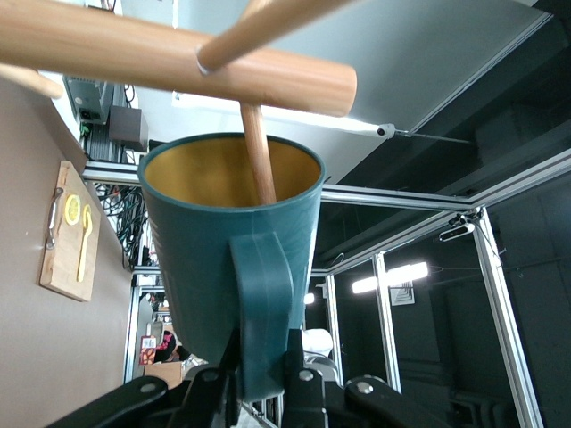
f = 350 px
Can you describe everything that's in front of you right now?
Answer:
A teal mug with a yellowish inside is close to the camera, with black gripper fingers at its handle and wooden rods above and inside it. To the left, a wooden board with a lemon slice and a yellow utensil rests on a brown surface. Metal framing, dark panels, cables and bright lights fill the background.
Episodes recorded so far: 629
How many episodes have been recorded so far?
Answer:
629 episodes
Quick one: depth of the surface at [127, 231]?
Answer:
148.2 cm
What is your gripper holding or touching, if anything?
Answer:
A teal mug, by its handle
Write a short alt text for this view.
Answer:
A robot gripper at the handle of a teal mug beside wooden rods in a metal-framed workspace.
